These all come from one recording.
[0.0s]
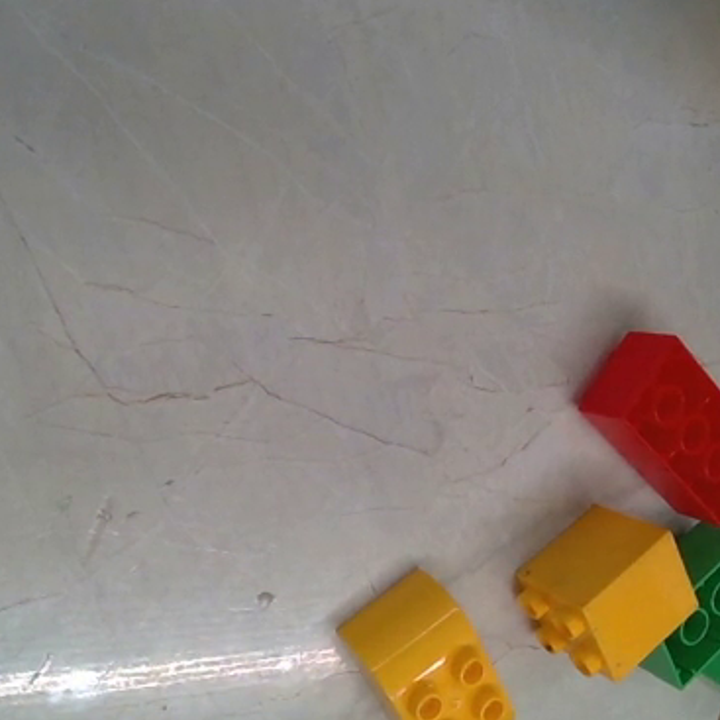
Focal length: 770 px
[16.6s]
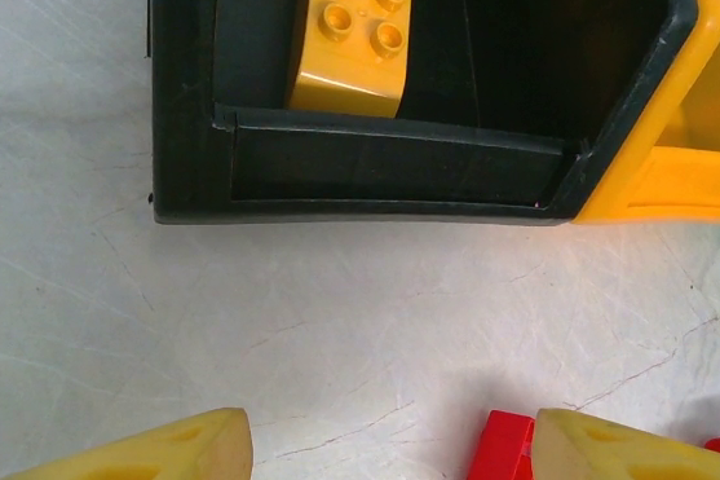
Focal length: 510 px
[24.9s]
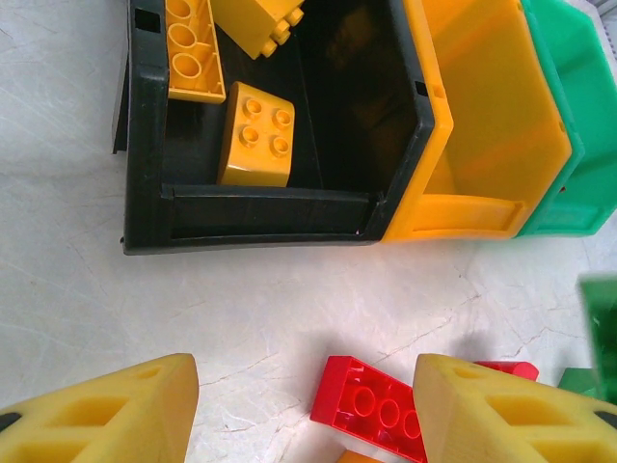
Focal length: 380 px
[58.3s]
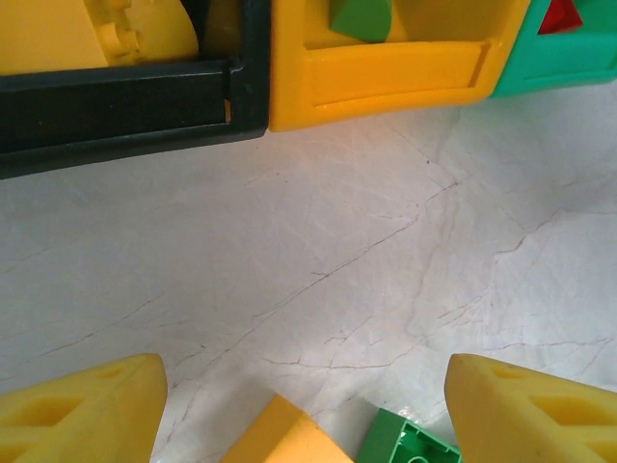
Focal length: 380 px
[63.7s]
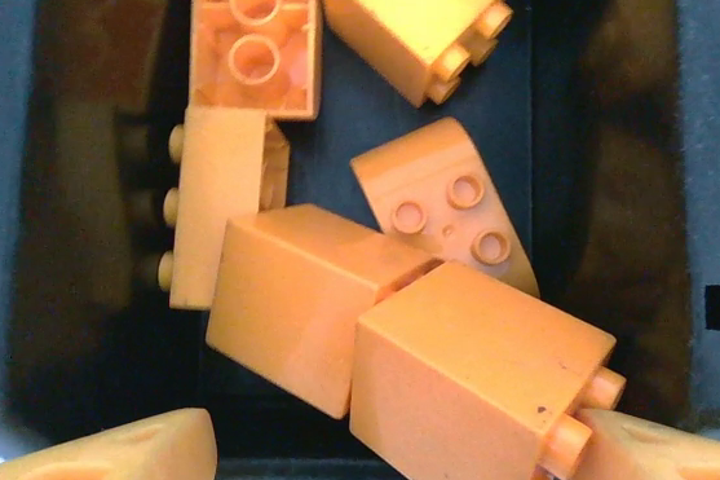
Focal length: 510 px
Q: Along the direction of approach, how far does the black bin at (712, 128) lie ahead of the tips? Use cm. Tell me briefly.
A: Looks like 1.2 centimeters.
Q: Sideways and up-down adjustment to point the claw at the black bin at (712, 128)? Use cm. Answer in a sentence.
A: You'd go 5.1 centimeters to the right and 5.4 centimeters up.
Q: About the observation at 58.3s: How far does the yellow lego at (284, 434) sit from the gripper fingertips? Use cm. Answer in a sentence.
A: It's 4.4 centimeters.
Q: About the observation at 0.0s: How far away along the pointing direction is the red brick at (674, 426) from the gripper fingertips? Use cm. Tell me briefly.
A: Estimated 14.5 centimeters.
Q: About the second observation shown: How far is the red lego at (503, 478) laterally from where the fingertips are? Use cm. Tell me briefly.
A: Approximately 3.3 centimeters to the right.
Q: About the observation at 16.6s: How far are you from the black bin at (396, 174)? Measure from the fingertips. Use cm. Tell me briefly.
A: My estimate: 5.9 centimeters.
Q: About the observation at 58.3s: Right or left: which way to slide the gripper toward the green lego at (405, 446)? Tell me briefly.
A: Right, I think.
